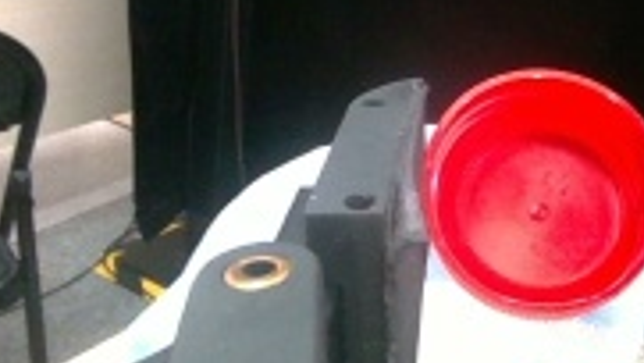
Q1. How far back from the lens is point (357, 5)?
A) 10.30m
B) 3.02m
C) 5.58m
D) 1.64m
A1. D) 1.64m

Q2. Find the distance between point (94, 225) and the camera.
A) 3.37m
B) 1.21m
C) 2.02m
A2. C) 2.02m

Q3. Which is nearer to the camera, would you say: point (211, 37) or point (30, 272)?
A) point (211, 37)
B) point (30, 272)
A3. B) point (30, 272)

